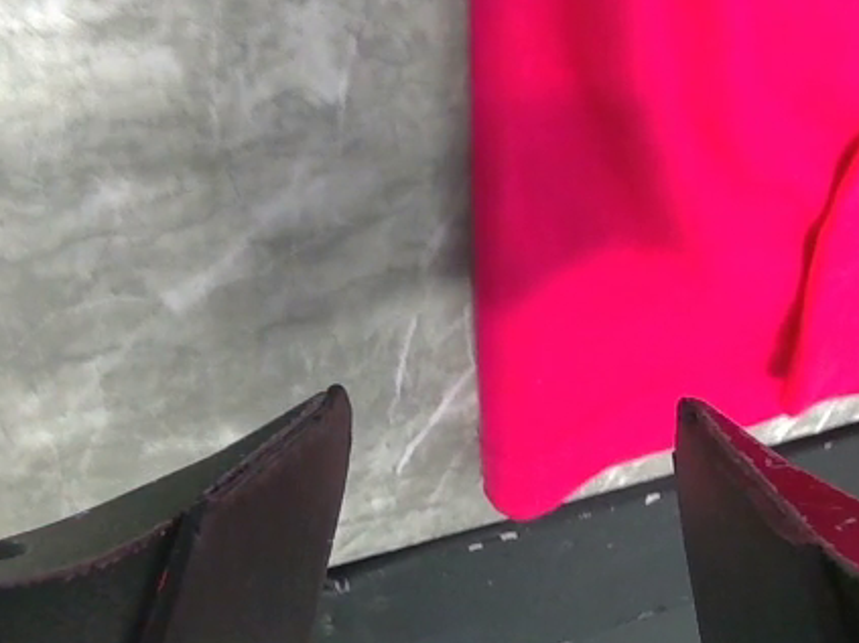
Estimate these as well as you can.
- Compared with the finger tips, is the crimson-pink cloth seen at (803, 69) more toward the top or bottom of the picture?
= top
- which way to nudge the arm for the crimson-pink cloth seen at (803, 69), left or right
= right
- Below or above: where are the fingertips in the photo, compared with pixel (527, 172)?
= below
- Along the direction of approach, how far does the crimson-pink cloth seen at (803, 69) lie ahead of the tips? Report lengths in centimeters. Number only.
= 8.7
